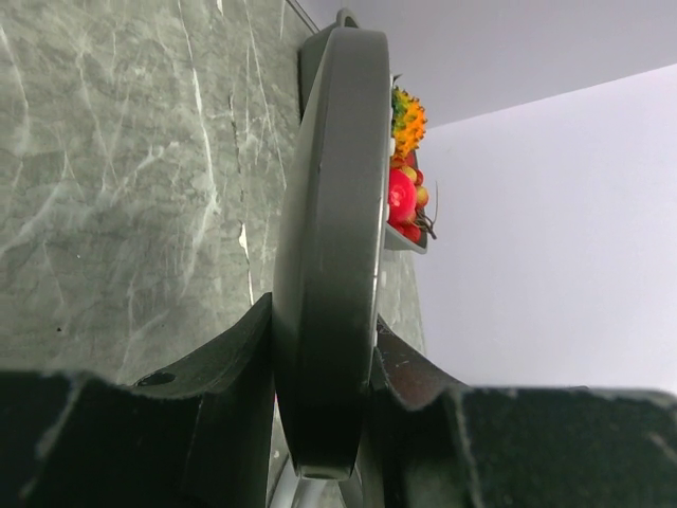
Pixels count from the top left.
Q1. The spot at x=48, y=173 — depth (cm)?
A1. The spot at x=48, y=173 sits about 18.2 cm away.

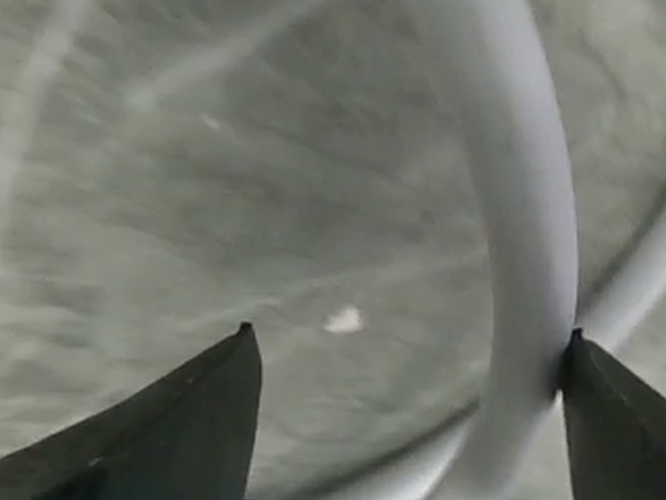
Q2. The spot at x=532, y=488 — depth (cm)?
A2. The spot at x=532, y=488 sits about 29.5 cm away.

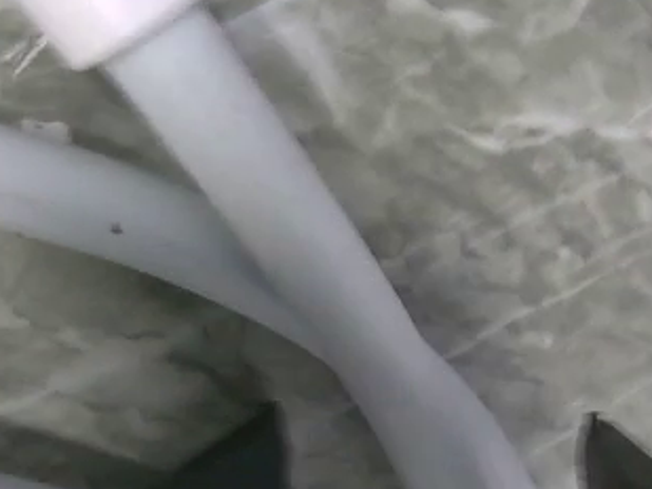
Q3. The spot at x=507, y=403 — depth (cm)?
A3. The spot at x=507, y=403 sits about 16.7 cm away.

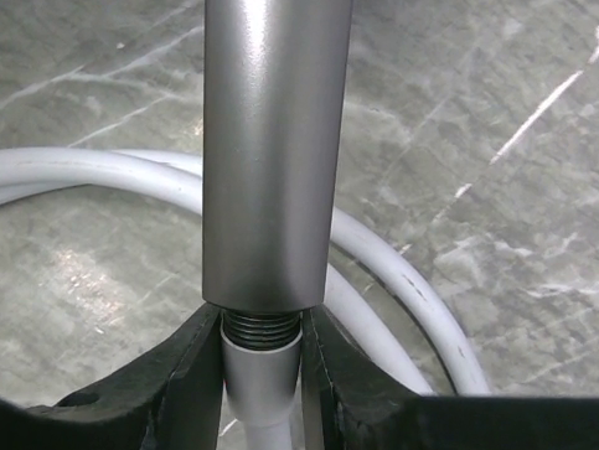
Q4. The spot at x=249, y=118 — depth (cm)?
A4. The spot at x=249, y=118 sits about 10.9 cm away.

